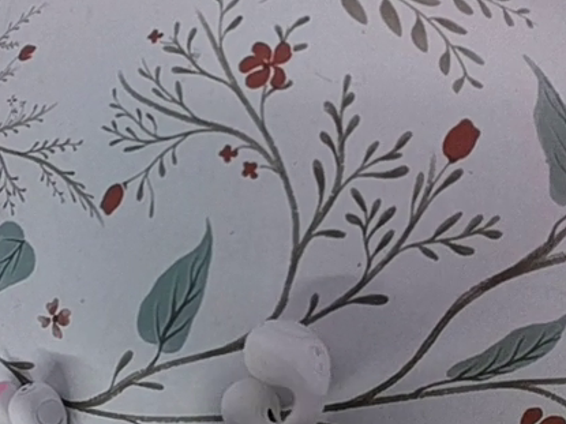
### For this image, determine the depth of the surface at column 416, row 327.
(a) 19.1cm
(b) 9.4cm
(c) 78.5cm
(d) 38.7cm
b

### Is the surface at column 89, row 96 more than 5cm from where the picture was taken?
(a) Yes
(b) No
a

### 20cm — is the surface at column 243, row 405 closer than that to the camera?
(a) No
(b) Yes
b

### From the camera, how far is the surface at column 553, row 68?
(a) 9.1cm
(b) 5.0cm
a

